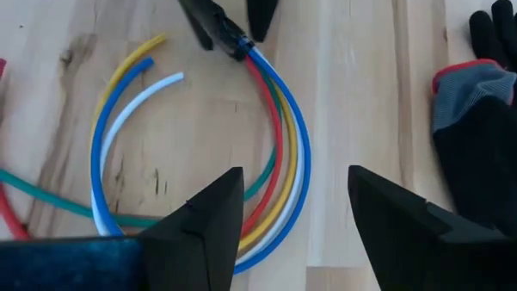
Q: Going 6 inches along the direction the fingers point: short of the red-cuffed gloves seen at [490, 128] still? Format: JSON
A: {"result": false}
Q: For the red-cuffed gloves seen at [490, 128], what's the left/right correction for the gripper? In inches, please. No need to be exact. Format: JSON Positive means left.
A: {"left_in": -6}
